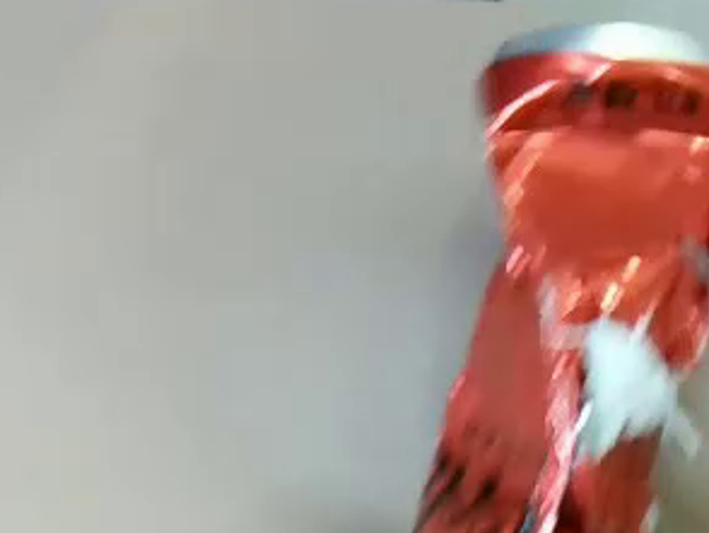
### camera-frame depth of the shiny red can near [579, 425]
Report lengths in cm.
13.5 cm

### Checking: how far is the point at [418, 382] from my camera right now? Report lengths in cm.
19.0 cm

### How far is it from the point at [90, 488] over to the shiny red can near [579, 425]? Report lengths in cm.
13.1 cm

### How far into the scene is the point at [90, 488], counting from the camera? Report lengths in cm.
21.0 cm

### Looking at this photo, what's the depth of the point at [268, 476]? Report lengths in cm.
19.7 cm

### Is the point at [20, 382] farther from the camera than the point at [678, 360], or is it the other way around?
the point at [20, 382]

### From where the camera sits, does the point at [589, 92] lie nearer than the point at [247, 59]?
yes

